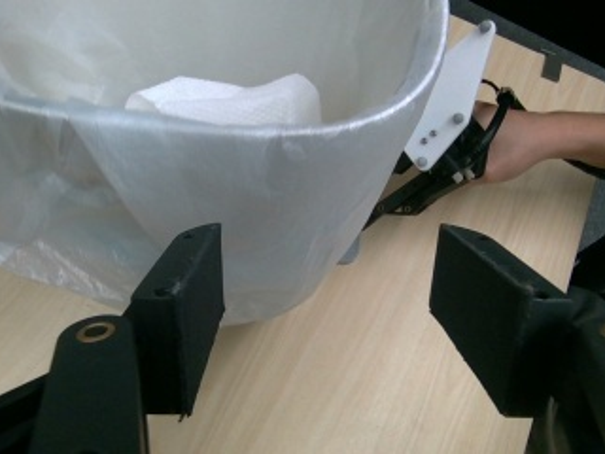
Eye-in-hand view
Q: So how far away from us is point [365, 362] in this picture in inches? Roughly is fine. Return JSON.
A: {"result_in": 13}
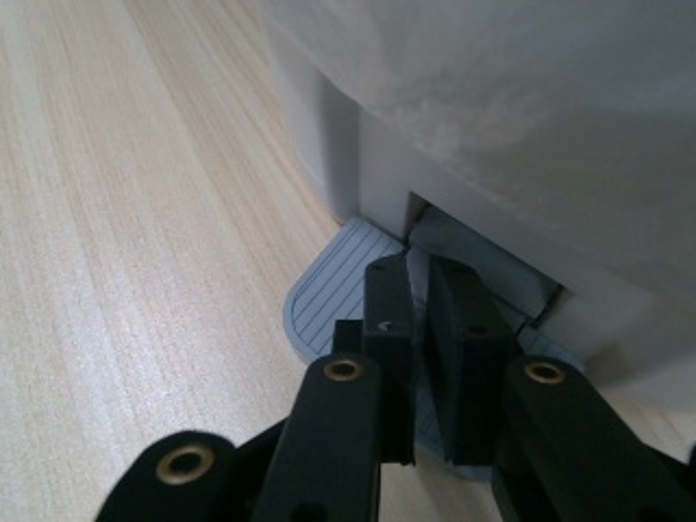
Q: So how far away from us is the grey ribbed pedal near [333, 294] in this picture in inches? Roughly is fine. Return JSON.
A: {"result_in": 4}
